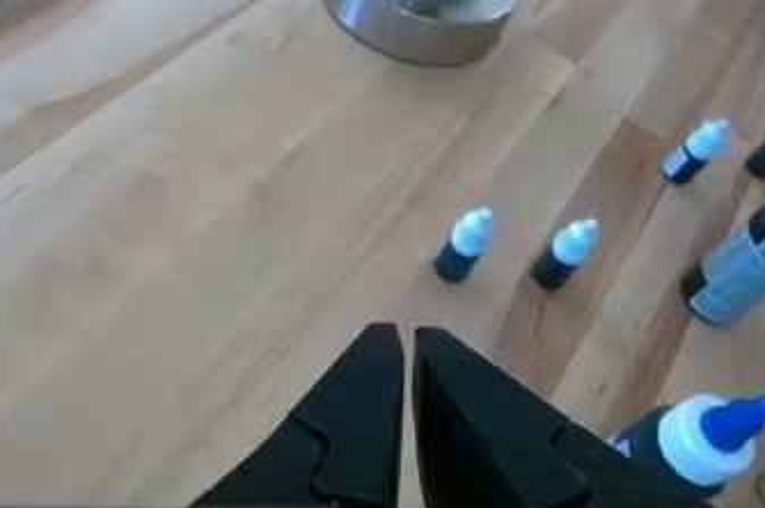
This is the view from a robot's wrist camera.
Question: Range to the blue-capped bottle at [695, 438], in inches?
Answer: The camera is 9.5 in from the blue-capped bottle at [695, 438].

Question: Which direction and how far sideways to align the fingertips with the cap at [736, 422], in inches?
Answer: 4.4 in to the right, approximately.

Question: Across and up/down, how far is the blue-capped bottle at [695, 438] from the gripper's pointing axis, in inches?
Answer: The in-plane displacement from the gripper axis to the blue-capped bottle at [695, 438] amounts to 4.0 in to the right and 3.5 in down.

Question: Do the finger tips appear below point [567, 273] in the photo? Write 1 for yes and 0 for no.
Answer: 1.

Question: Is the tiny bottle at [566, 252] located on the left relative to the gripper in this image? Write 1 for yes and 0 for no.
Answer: 0

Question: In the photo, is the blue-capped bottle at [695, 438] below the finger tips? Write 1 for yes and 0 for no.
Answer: 1.

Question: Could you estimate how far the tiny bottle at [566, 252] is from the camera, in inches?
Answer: About 14.4 in from the camera.

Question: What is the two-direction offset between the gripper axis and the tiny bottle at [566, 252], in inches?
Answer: Aligning the claw with the tiny bottle at [566, 252] in the gripper frame takes 3.8 in to the right and 3.1 in down.

